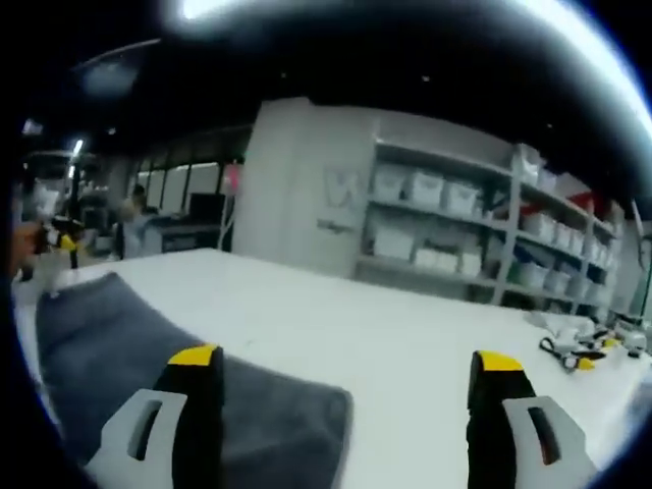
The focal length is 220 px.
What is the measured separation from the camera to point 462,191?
166.2 cm

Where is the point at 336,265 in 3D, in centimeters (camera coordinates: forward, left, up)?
(259.4, 4.1, -13.5)

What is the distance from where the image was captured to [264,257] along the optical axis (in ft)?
8.714

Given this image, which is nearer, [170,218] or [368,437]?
[368,437]

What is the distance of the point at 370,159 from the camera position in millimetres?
1792

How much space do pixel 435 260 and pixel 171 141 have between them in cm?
590.1

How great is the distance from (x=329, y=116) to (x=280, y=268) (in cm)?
240.2

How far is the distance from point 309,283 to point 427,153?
5.585ft

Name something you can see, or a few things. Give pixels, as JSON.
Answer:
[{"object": "towel", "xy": [112, 346]}]

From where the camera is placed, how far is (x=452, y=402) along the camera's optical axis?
23.8cm

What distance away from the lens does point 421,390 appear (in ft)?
0.898

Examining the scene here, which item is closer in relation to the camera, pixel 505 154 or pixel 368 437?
pixel 368 437

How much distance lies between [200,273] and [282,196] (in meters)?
2.058

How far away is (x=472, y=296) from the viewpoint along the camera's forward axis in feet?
7.446

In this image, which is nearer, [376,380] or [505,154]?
[376,380]

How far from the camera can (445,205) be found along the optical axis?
68.74 inches

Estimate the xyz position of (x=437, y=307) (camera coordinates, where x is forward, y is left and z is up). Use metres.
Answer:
(0.701, -0.348, -0.190)

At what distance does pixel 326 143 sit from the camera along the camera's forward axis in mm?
2475
